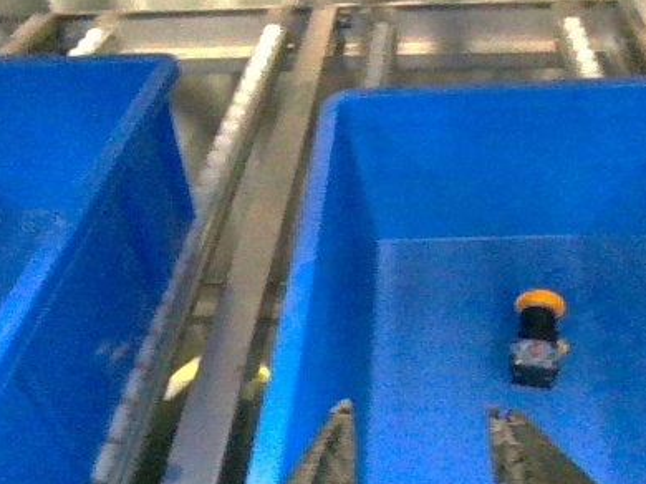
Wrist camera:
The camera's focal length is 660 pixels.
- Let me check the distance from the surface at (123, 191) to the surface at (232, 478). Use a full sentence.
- The direct distance between the surface at (123, 191) and the surface at (232, 478) works out to 0.249 m.
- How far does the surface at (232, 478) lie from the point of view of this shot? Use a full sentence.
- The distance between the lens and the surface at (232, 478) is 0.481 m.
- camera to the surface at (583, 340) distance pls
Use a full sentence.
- The camera is separated from the surface at (583, 340) by 0.551 m.
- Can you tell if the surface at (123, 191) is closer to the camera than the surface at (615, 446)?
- No.
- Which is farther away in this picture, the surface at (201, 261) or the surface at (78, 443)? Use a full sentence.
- Depth comparison of the surface at (201, 261) and the surface at (78, 443): the farther is the surface at (201, 261).
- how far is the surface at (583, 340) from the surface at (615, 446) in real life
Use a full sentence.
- As the crow flies, the surface at (615, 446) to the surface at (583, 340) is 0.107 m.
